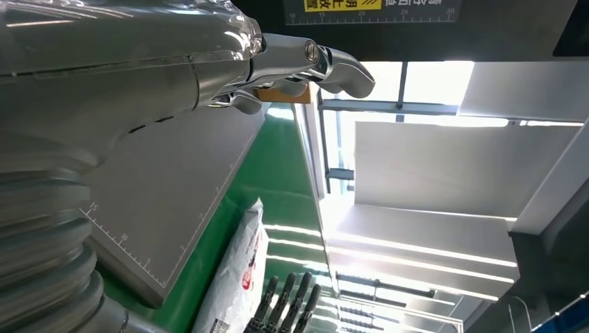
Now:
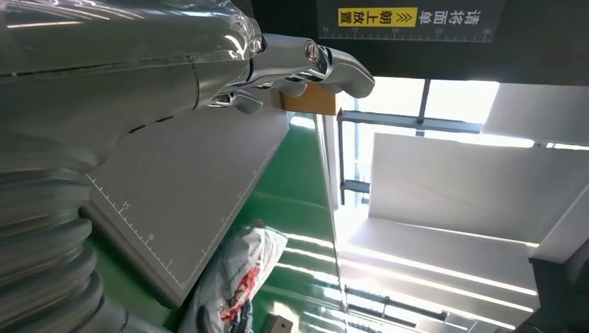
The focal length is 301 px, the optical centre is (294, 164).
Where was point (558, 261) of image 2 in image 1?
[535, 233]
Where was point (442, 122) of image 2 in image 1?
[420, 105]
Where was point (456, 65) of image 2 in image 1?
[424, 46]
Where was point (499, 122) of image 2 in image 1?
[475, 102]
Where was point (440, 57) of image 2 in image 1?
[407, 39]
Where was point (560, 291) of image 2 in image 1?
[537, 261]
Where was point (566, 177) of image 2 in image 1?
[539, 153]
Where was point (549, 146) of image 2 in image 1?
[522, 123]
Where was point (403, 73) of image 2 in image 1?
[373, 56]
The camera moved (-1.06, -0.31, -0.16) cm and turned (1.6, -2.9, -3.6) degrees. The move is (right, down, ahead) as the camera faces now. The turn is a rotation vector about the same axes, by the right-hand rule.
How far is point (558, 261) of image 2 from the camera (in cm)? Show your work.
In image 1: (535, 233)
Lens distortion: small
Corrected for the turn = (535, 233) rotated by (-1.6, 2.9, 3.6) degrees = (558, 261)
Shift in x = 558 − 558 = 0 px, too small to triangulate
Estimated depth ≈ 317.0 cm
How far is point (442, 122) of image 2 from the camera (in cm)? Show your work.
In image 1: (420, 105)
Lens distortion: small
Corrected for the turn = (420, 105) rotated by (-1.6, 2.9, 3.6) degrees = (441, 121)
Shift in x = 441 − 442 = -1 px, too small to triangulate
Estimated depth ≈ 288.3 cm
